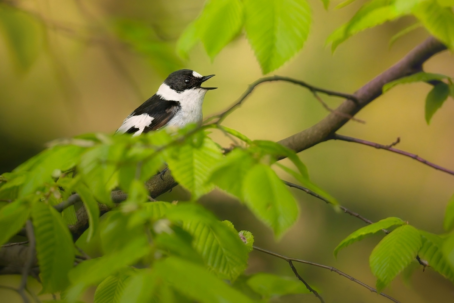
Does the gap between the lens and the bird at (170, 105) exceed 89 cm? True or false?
False.
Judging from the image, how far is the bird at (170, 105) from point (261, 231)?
The distance is about 14.9 cm.
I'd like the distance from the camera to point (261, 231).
Approximately 54.5 cm.
